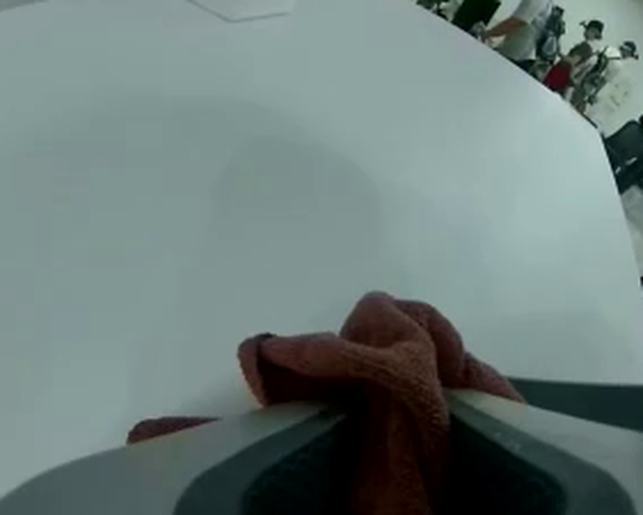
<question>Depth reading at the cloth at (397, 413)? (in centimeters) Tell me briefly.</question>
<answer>9.3 cm.</answer>
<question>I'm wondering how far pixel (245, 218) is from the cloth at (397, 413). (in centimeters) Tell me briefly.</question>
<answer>roughly 12.0 cm</answer>
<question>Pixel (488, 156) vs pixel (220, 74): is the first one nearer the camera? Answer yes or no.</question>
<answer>no</answer>
